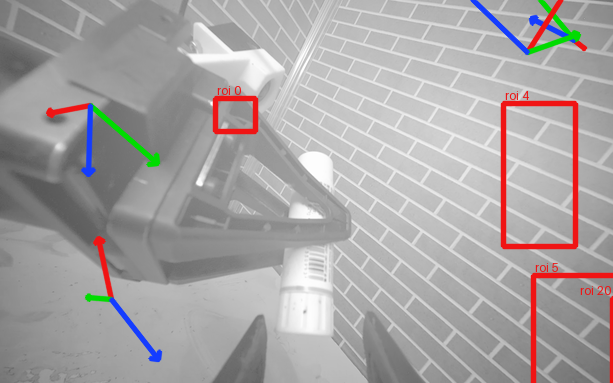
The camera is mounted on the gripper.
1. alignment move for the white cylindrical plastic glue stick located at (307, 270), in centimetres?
0 cm to the left, then 2 cm up
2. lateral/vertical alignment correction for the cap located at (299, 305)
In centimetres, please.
0 cm to the left, then 1 cm up
